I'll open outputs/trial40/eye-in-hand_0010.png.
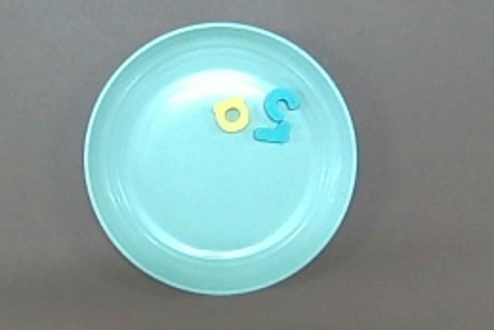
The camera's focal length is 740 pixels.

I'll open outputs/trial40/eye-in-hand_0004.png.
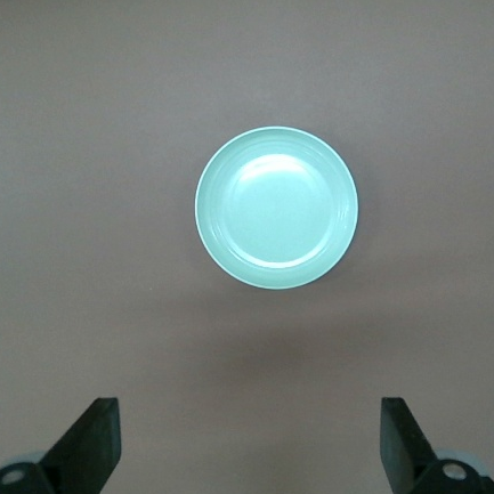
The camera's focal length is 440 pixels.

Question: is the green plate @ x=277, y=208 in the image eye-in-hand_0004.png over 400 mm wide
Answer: No

